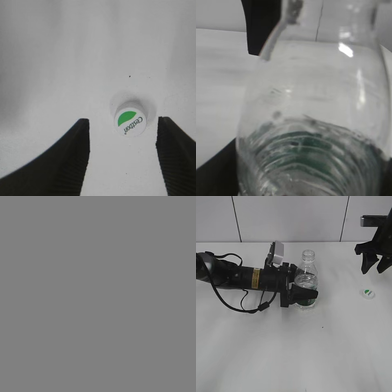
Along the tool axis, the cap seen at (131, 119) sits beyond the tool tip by 5.4 centimetres.
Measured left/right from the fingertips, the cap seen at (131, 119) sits 0.8 centimetres to the right.
